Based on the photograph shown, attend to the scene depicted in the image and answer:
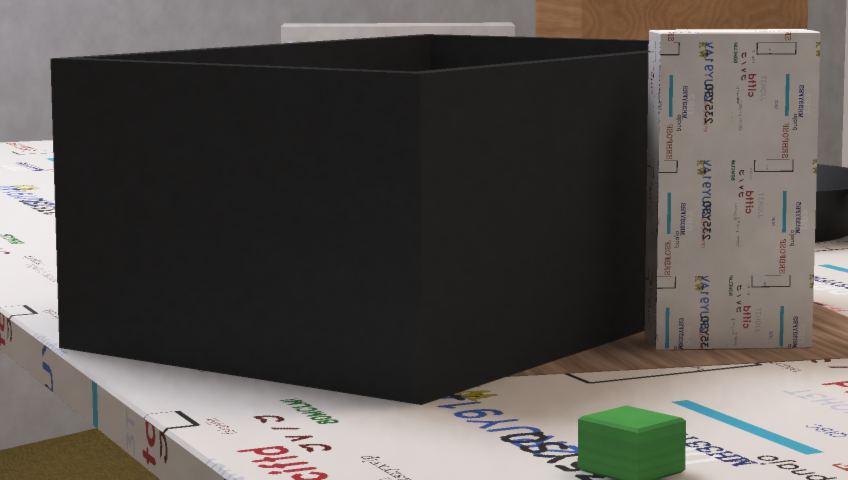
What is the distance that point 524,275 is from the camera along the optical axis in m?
1.08

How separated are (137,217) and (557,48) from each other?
38.1cm

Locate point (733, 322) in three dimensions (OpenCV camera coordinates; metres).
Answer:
(0.180, 0.048, 1.142)

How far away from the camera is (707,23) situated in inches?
132.15

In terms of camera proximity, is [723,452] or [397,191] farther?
[397,191]

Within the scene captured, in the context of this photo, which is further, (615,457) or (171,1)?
(171,1)

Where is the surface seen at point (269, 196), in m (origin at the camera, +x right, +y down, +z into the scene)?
(-0.083, -0.023, 1.049)

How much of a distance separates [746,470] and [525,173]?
0.25 meters

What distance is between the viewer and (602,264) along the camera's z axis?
1.15 metres

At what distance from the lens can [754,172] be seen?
44.48 inches

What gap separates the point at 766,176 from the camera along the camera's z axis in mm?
1130

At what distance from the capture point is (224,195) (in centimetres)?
106.7

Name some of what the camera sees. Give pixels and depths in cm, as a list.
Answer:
- block [631, 444]: 85.6 cm

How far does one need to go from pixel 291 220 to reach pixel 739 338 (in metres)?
0.28

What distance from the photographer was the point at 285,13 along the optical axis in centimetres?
436.1

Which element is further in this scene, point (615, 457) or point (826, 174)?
point (826, 174)

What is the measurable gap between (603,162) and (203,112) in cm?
23.8

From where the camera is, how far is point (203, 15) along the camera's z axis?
13.720 feet
